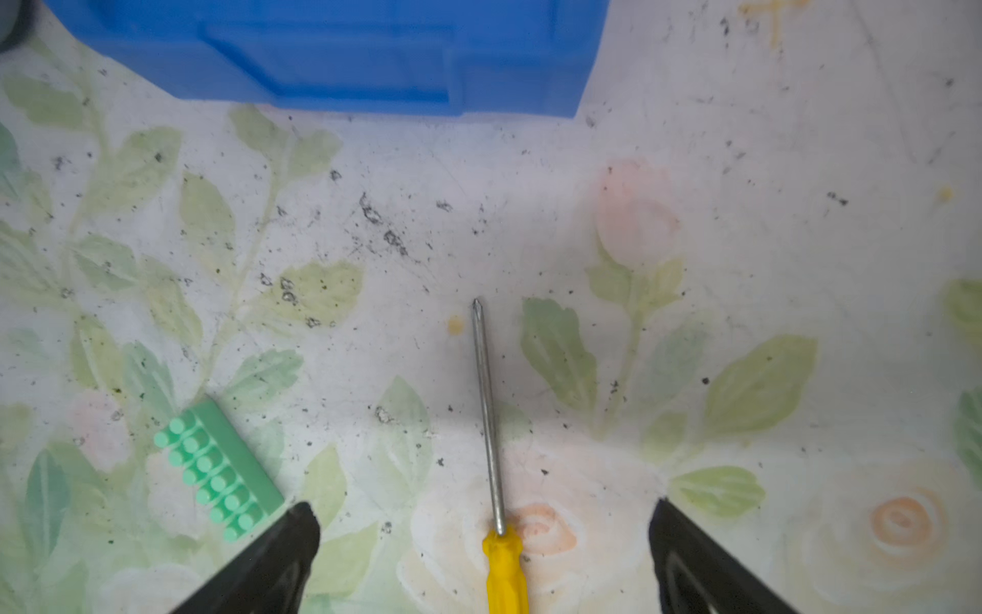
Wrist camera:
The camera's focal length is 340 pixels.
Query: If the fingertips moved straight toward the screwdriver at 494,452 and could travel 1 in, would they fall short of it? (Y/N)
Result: Y
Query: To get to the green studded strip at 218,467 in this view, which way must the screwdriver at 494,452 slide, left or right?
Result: left
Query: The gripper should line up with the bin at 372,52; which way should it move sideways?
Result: left
